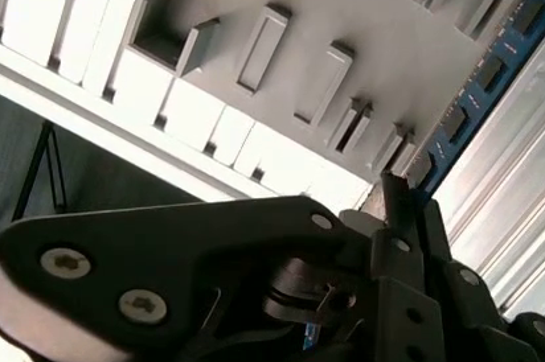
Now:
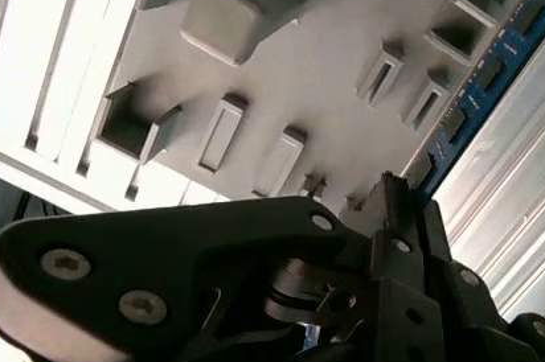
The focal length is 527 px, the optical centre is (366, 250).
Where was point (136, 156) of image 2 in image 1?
[172, 67]
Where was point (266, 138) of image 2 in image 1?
[311, 53]
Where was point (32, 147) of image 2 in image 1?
[54, 69]
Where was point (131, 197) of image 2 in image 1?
[160, 126]
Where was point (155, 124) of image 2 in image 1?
[194, 29]
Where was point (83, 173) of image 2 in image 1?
[110, 99]
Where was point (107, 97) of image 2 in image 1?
out of view
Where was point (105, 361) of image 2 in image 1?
on the gripper
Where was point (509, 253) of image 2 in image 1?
out of view
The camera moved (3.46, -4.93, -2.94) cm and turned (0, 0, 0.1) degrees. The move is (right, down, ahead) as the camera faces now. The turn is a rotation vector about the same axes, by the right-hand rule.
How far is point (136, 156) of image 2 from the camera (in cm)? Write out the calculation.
Same point in image 1: (172, 67)
Lens distortion: small
Without the rotation = (172, 67) rotated by (0, 0, -0.1) degrees = (172, 67)
Parallax in y = 67 - 156 = -89 px
Pixels from centre = 67 - 250 = -183 px
Depth = (focal length * move down - pixels from centre * move ahead) / parallax = (527 * (-4.93) - (-183) * (-2.94)) / (-89) = (-2598.11 - 538.02) / (-89) = -3136.13 / (-89) = 35.2 cm
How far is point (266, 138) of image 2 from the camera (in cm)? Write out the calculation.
Same point in image 1: (311, 53)
Lens distortion: small
Without the rotation = (311, 53) rotated by (0, 0, -0.1) degrees = (311, 53)
Parallax in y = 53 - 138 = -85 px
Pixels from centre = 53 - 250 = -197 px
Depth = (focal length * move down - pixels from centre * move ahead) / parallax = (527 * (-4.93) - (-197) * (-2.94)) / (-85) = (-2598.11 - 579.18) / (-85) = -3177.29 / (-85) = 37.4 cm
